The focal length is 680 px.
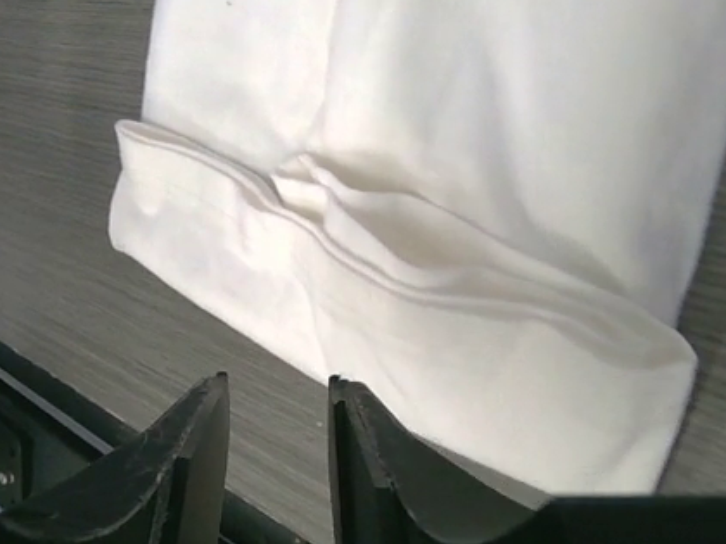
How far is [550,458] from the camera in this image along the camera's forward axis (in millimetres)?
197

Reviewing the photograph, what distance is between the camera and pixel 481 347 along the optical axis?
0.639 feet

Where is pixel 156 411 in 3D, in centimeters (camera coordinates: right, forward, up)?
(-10.7, 33.9, -7.3)

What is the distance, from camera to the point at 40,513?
0.066 meters

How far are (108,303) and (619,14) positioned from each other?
0.274m

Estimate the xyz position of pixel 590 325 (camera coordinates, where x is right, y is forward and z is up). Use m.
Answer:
(0.058, 0.180, -0.014)

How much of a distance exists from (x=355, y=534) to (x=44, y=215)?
33.7 centimetres

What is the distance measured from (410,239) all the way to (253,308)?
0.263 ft

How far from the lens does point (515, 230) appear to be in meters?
0.196

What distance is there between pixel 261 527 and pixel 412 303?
0.186m

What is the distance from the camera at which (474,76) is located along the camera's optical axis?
0.201 m

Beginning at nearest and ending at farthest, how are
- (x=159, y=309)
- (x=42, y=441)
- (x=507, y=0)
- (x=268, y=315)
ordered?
(x=507, y=0) < (x=268, y=315) < (x=159, y=309) < (x=42, y=441)

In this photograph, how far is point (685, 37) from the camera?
171mm

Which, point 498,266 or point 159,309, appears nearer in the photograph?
point 498,266

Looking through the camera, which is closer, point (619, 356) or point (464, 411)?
point (619, 356)

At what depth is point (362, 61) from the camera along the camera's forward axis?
213 mm

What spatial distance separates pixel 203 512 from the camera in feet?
0.315

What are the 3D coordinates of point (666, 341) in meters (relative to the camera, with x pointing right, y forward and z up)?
(0.073, 0.171, -0.017)

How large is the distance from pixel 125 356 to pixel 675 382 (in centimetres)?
26.8

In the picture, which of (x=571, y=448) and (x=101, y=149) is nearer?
(x=571, y=448)

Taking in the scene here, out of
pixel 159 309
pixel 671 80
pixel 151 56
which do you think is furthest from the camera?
pixel 159 309

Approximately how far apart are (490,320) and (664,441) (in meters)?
0.054

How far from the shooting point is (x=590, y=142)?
0.596 feet
